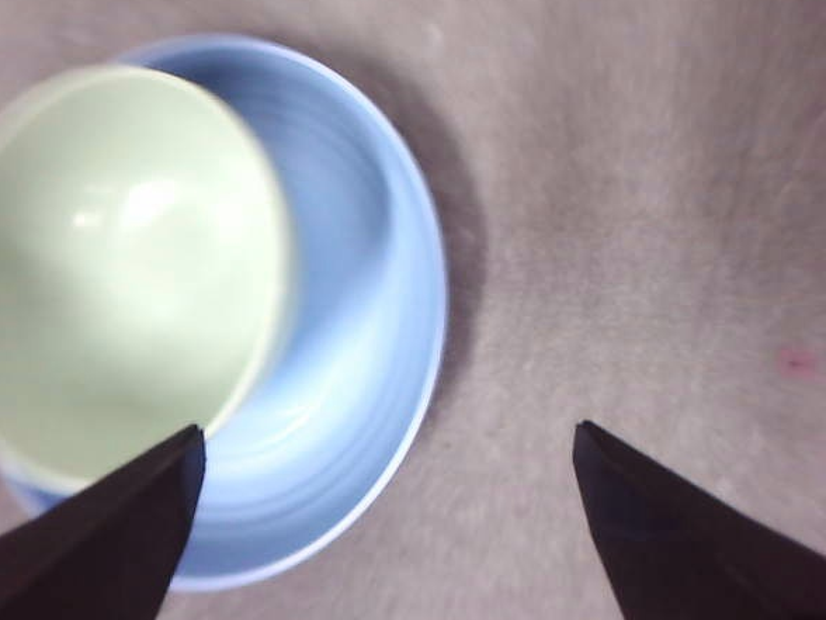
- left/right shift for the blue plate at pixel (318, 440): Left by 2.7 centimeters
- the green bowl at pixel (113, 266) fingertip range: 19.2 centimeters
- gripper advance to level with the blue plate: 9.9 centimeters
